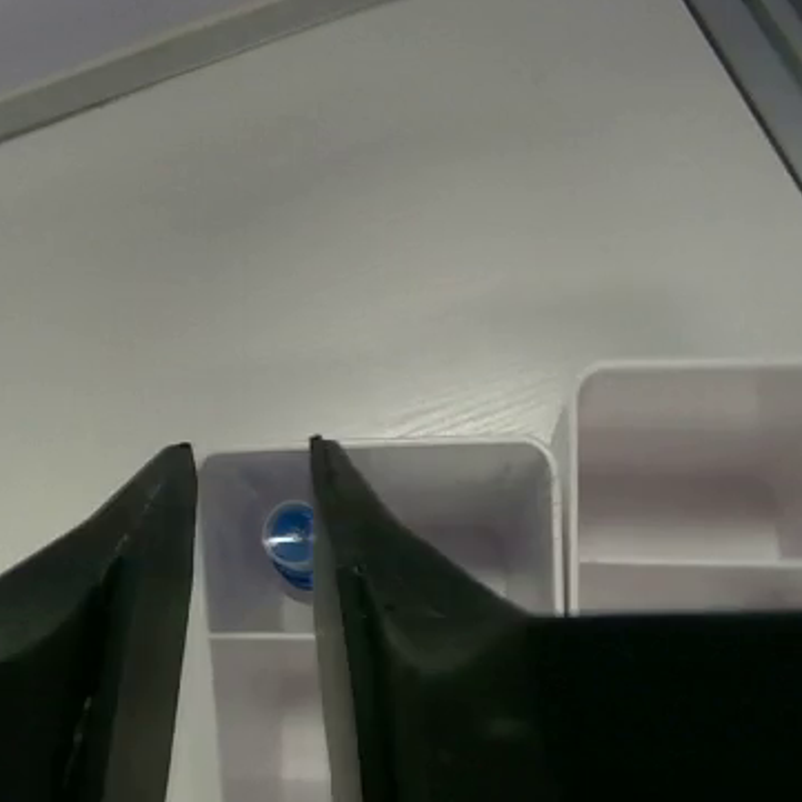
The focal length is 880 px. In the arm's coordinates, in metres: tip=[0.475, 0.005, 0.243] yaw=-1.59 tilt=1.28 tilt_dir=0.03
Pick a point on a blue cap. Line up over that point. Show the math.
Blue cap: pixel (289, 536)
Spot straight below the gripper: (365, 609)
Gap right in the picture ≈ -0.007 m
Gap up in the picture ≈ 0.003 m
Picture right, in the arm's axes = (cos(yaw), sin(yaw)) = (cos(-1.59), sin(-1.59)) = (-0.019, -1.000)
Picture up, in the arm's axes = (-sin(yaw), cos(yaw)) = (1.000, -0.019)
Move = gap right × picture right + gap up × picture up = -0.007 × (-0.019, -1.000) + 0.003 × (1.000, -0.019) = (0.003, 0.007) m
New position = tip + move = (0.475, 0.005) + (0.003, 0.007) = (0.478, 0.012) m
Length of the move = √(0.003² + 0.007²) = 0.008 m
Lined up before moving (within 0.02 m)? 0.008 < 0.02, so yes
